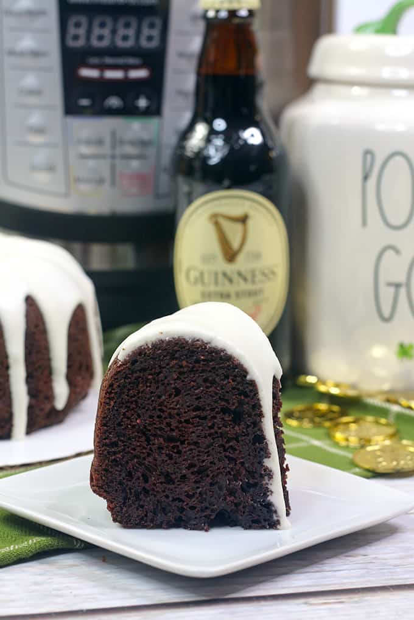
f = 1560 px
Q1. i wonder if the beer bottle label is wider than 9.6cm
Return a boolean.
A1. false

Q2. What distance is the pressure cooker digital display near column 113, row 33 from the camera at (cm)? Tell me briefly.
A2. About 88.4cm.

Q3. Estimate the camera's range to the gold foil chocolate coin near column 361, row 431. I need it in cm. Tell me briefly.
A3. Somewhere near 79.6cm.

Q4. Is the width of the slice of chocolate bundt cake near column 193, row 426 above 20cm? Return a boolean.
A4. false

